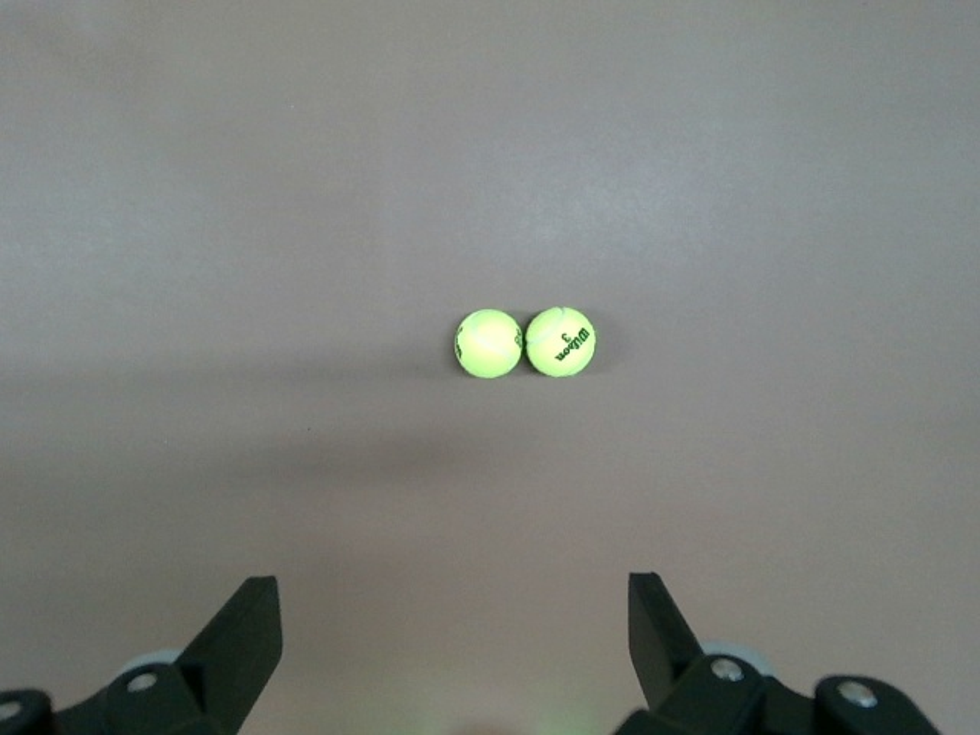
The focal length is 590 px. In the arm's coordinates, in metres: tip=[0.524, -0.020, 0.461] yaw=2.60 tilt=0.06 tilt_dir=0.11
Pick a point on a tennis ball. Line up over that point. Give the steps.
Tennis ball: at (487, 336)
Going straight down, the gripper lands at: (497, 368)
Error right in the image ~ -0.009 m
Error up in the image ~ 0.032 m
Image right, in the arm's axes = (cos(yaw), sin(yaw)) = (cos(2.60), sin(2.60)) = (-0.857, 0.516)
Image up, in the arm's axes = (-sin(yaw), cos(yaw)) = (-0.516, -0.857)
Move = error right * image right + error up * image up = -0.009 * (-0.857, 0.516) + 0.032 * (-0.516, -0.857) = (-0.009, -0.032) m
Target = tip + move = (0.524, -0.020) + (-0.009, -0.032) = (0.515, -0.052) m
Distance to move = sqrt((-0.009)**2 + (-0.032)**2) = 0.033 m
Lined up before the move (within 0.02 m)? 0.033 >= 0.02, so no
